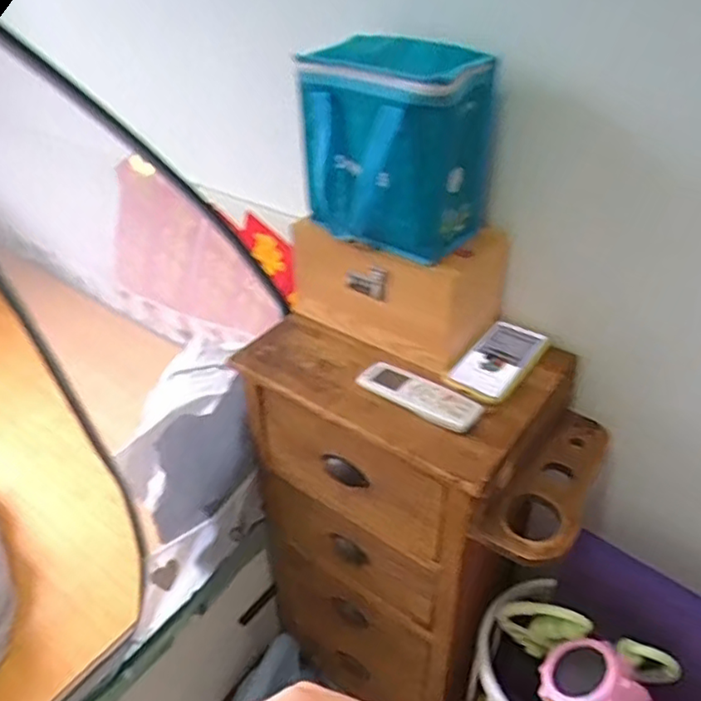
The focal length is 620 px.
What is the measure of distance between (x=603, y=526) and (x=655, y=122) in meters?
0.568

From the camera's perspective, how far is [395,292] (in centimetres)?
80.1

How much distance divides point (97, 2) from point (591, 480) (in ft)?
3.759

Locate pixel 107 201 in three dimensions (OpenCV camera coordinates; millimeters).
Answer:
(-562, -345, 1428)

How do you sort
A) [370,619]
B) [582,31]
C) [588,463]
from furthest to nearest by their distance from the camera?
[370,619]
[588,463]
[582,31]

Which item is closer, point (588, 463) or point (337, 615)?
point (588, 463)

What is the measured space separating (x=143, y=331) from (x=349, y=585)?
0.859 m

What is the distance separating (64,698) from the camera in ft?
2.917

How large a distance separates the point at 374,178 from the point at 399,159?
0.046 meters

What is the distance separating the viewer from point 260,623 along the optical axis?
1.215 metres

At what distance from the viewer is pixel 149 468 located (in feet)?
3.671

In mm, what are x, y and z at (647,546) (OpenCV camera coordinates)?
(443, 292, 927)

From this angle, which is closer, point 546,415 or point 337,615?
point 546,415

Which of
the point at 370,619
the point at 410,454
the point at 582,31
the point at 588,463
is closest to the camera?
the point at 582,31

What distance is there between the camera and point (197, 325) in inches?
53.66

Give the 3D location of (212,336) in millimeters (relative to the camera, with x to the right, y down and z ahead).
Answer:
(-298, -29, 1331)

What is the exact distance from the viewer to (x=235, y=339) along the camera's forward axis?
1.281m

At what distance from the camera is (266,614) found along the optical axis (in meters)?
1.219

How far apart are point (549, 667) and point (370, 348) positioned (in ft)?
1.634

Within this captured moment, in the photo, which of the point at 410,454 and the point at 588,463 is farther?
the point at 588,463

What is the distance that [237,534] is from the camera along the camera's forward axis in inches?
39.22

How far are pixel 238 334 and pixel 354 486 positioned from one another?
540mm

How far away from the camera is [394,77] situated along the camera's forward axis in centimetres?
65.1
